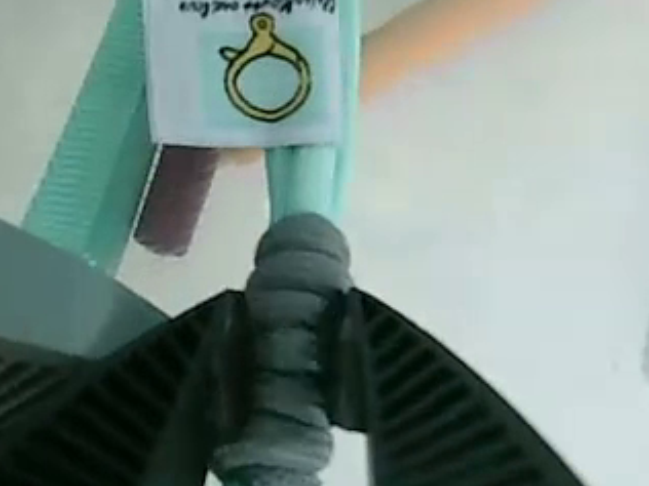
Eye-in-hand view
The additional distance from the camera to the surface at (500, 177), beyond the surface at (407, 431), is 0.124 m.
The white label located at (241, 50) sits 0.135 m from the camera.
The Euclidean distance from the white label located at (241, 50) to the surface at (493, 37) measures 0.092 m.
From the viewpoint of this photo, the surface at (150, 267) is 0.233 m away.
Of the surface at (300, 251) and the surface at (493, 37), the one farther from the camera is the surface at (493, 37).
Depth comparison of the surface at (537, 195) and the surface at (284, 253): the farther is the surface at (537, 195).
